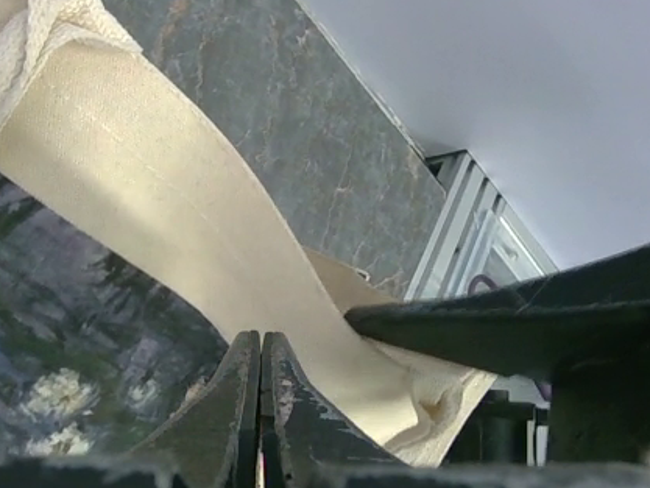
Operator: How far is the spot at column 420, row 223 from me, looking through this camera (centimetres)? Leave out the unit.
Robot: 63.5
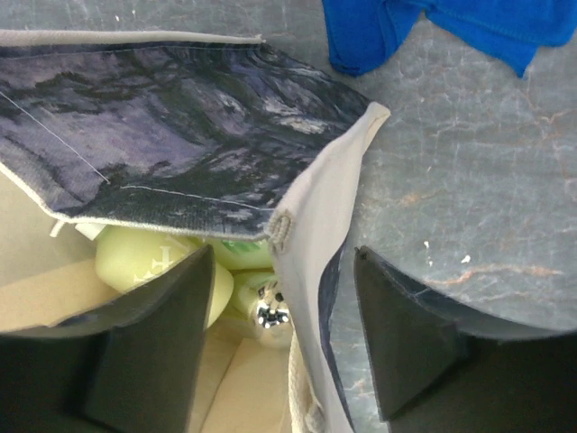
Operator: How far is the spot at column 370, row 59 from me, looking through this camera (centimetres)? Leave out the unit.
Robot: 34.8
